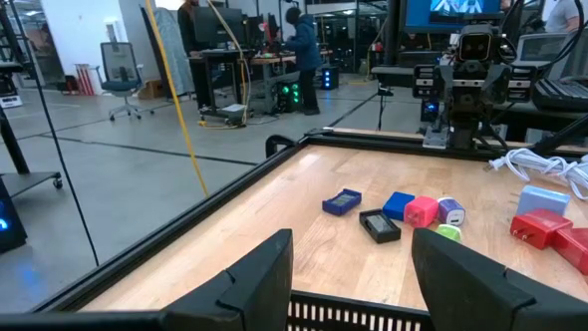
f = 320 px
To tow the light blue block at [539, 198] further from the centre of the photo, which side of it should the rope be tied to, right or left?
Right.

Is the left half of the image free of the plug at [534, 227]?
Yes.

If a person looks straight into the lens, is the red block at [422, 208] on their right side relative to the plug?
Yes.

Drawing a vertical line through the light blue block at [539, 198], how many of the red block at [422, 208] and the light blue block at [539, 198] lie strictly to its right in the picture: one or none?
None.

